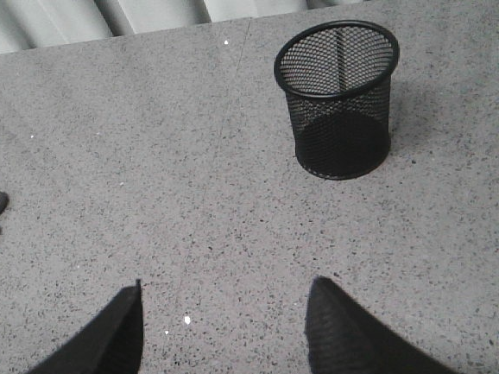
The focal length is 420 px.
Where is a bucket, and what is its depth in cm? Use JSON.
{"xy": [339, 98], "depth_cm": 28.6}
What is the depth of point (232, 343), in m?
0.301
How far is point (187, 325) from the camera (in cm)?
31.9
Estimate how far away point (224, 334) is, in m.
0.306
